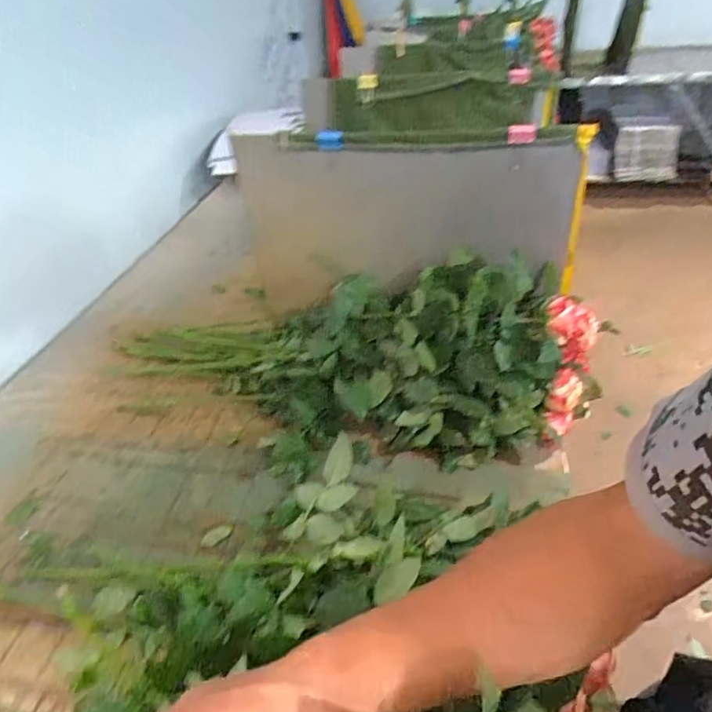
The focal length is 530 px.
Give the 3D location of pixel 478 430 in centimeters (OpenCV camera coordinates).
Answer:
(17.7, 10.8, 75.1)

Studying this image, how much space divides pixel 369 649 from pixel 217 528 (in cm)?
43.2

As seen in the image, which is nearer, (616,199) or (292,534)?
(292,534)

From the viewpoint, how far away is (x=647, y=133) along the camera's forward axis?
7.132 feet

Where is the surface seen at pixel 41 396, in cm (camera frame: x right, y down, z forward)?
(-55.2, 7.2, 95.3)

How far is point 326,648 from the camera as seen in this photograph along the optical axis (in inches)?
12.68

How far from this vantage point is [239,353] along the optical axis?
916mm

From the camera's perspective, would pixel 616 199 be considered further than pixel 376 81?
Yes

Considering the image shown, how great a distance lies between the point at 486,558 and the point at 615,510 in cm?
8.8

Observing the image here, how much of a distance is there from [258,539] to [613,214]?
217.7cm

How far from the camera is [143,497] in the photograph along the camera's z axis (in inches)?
30.46

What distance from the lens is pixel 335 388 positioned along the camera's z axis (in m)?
0.799

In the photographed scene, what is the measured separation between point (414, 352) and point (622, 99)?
6.351 feet

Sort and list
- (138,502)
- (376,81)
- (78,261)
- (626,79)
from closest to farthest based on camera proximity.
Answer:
(138,502) < (376,81) < (78,261) < (626,79)

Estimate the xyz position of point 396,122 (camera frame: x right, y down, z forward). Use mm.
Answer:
(82, -464, 1048)

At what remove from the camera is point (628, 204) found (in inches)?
89.70

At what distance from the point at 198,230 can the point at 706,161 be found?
2.189 metres

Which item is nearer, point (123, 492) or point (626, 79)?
point (123, 492)

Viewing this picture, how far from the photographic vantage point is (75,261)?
4.951ft

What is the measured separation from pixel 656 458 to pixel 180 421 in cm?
74.2

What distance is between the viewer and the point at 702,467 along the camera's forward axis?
273mm

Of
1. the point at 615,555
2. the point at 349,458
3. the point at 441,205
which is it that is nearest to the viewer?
the point at 615,555

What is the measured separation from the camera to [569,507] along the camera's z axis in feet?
1.146
